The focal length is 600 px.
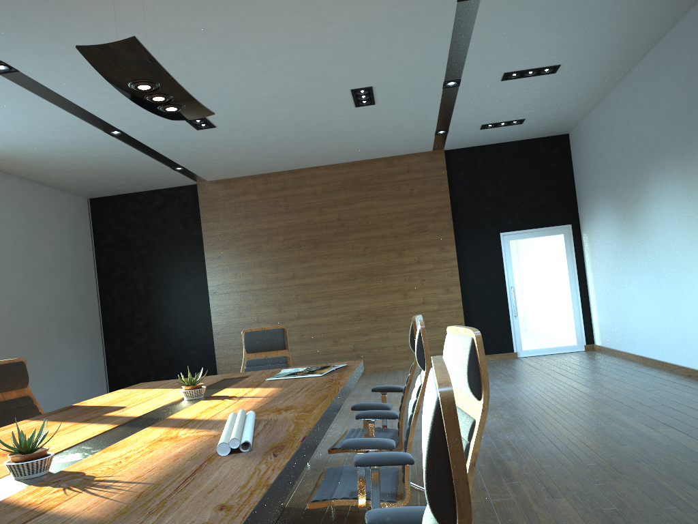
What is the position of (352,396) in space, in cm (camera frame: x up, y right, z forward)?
(-143, 4, 816)

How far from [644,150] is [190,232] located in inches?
293

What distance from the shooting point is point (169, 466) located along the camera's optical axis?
187 centimetres

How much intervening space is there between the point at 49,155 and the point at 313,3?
509 cm

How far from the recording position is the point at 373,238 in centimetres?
1053

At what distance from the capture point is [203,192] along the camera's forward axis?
10.8 m

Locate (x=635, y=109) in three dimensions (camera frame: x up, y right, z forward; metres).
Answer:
(2.23, 3.54, 7.45)

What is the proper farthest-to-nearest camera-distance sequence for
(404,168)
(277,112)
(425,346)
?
(404,168) → (277,112) → (425,346)

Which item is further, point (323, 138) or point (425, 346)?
point (323, 138)

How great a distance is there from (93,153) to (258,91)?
9.97ft

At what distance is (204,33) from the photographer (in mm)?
5258

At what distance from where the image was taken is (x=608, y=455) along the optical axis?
416cm

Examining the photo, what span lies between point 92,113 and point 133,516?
21.3 ft

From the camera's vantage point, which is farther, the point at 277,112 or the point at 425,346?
the point at 277,112

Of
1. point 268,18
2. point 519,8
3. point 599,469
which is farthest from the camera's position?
point 519,8

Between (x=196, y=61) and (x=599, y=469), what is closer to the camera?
(x=599, y=469)

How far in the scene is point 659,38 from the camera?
6539 mm

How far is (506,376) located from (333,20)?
520cm

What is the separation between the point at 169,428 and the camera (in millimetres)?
2560

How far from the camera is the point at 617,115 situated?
8.05 m

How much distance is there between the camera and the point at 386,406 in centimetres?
326

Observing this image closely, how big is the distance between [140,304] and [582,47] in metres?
8.29

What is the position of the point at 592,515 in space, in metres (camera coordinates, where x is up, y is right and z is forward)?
(-1.17, 1.27, 3.14)
